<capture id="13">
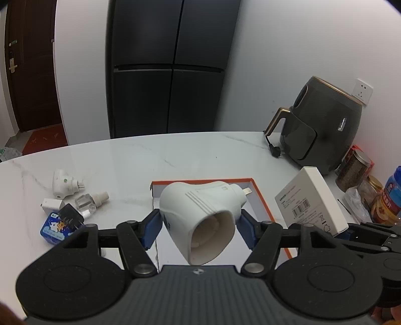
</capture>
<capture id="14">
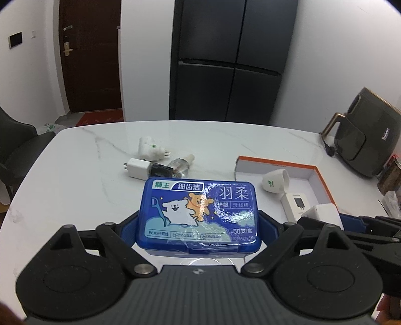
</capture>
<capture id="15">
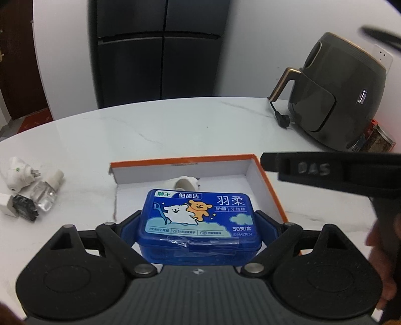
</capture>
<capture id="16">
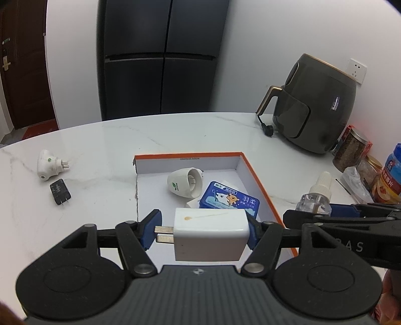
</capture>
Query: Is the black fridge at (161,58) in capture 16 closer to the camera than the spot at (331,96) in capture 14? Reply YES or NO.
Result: NO.
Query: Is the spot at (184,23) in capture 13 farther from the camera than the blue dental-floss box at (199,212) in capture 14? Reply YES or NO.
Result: YES.
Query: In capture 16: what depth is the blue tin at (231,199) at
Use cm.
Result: 28.8 cm.
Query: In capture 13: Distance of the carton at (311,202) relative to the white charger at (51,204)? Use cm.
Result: 42.7 cm.
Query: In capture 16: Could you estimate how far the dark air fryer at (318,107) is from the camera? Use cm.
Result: 44.7 cm.
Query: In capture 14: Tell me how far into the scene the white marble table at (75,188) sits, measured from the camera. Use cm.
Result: 36.7 cm.
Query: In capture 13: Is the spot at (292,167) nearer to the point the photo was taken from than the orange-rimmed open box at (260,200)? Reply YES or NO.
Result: NO.
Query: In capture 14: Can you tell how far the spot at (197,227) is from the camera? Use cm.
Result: 12.0 cm.
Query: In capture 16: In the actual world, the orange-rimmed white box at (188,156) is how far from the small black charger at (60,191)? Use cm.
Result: 26.8 cm.
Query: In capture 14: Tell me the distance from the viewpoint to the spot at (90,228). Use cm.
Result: 30.5 cm.
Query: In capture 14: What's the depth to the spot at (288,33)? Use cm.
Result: 100.3 cm.
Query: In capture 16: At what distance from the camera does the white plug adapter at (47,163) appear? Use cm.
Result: 30.0 cm.
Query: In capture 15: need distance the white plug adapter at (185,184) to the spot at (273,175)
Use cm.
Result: 19.5 cm.
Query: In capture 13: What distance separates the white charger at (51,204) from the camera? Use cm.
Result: 28.5 cm.
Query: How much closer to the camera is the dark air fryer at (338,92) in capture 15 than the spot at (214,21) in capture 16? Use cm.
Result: 67.5 cm.
